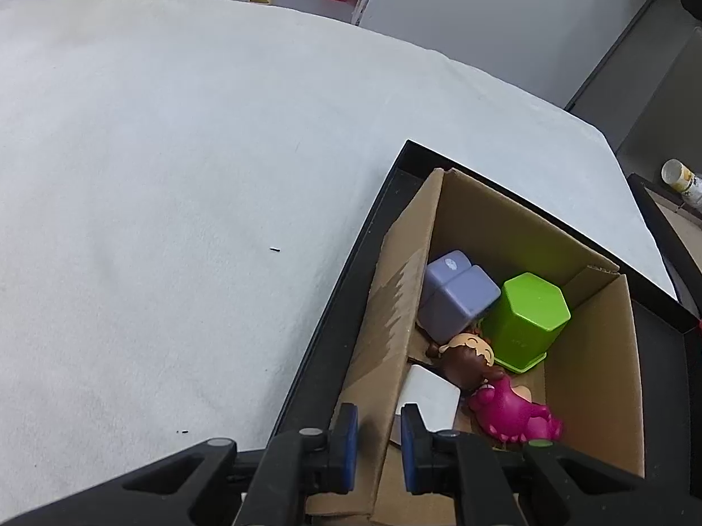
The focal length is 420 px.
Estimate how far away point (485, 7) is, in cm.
116.9
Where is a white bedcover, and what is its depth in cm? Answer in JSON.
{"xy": [131, 190], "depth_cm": 25.6}
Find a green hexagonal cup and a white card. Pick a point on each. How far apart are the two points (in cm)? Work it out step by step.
Green hexagonal cup: pixel (527, 320), depth ≈ 23.5 cm
White card: pixel (431, 401), depth ≈ 21.9 cm
Gap in the image plane ≈ 7.2 cm
Depth gap = 23.5 − 21.9 = 1.6 cm
Distance = √(gap in the image plane² + depth gap²) = √(7.2² + 1.6²) = 7.4 cm
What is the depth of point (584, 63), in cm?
127.7
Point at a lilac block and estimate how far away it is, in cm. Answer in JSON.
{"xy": [455, 294], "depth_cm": 24.1}
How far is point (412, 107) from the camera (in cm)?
43.5
